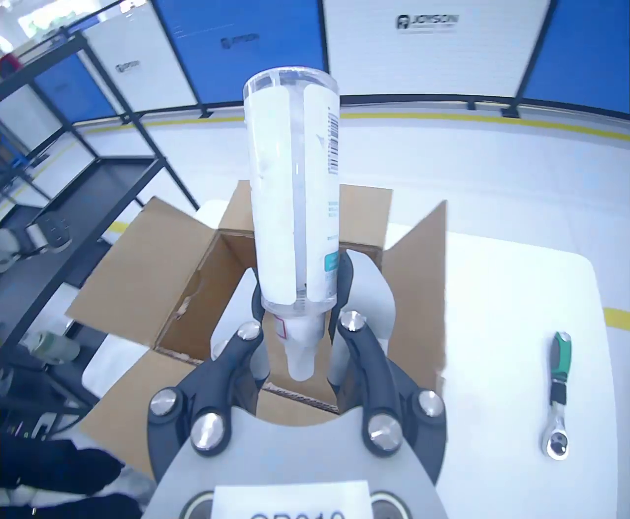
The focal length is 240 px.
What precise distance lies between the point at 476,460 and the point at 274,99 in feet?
1.636

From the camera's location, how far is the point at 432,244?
0.263m

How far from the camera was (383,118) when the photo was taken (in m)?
2.022

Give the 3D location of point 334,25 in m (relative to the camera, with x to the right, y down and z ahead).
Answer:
(0.212, -1.831, 1.721)

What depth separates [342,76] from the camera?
203.2 centimetres

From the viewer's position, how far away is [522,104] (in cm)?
170.8

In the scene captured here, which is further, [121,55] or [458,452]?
[121,55]

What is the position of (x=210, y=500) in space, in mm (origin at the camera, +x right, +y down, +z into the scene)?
(-20, 51, 48)

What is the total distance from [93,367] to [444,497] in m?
0.703

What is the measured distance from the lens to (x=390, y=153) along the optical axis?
1.753 meters

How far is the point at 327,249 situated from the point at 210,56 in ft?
9.681

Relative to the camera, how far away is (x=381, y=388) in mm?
66

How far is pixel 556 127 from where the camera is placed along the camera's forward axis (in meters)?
1.630

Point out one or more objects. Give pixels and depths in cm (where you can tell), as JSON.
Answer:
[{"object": "clear bottle", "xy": [290, 172]}, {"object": "ratchet wrench", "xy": [558, 393], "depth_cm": 33.5}, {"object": "box", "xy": [148, 260], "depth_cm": 36.9}, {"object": "bench", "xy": [517, 305], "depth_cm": 42.5}]

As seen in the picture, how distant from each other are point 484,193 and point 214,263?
5.397 ft

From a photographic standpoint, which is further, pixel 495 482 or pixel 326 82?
pixel 495 482

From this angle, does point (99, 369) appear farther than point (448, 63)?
No

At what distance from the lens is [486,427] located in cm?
34.5
